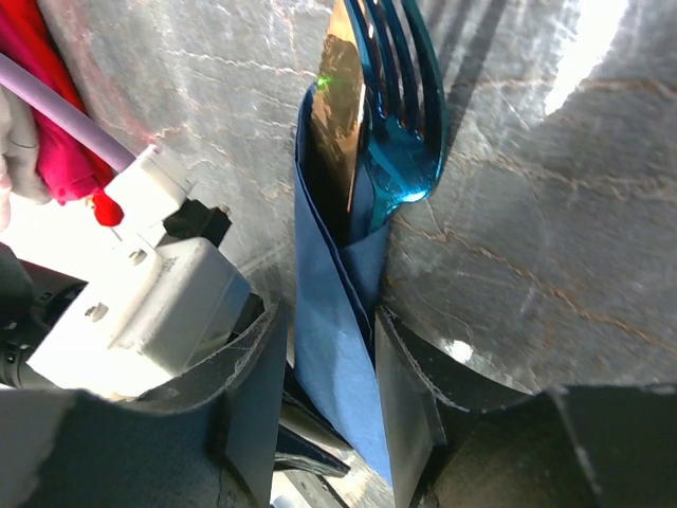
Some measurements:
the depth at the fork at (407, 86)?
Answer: 89 mm
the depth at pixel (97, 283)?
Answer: 125 mm
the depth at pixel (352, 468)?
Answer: 279 mm
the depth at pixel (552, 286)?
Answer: 91 mm
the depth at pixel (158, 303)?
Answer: 110 mm
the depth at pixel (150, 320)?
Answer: 106 mm
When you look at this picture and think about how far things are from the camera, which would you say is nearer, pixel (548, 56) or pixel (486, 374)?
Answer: pixel (548, 56)
